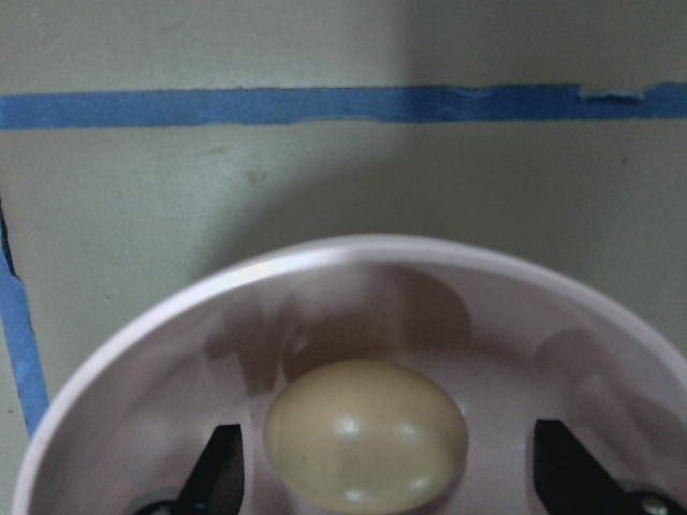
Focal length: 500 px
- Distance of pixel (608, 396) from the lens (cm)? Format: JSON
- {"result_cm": 13.7}
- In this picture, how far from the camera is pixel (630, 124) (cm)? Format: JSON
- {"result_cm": 14.5}
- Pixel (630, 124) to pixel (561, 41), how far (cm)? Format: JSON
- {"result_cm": 3.2}
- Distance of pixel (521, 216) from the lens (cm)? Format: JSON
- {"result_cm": 15.3}
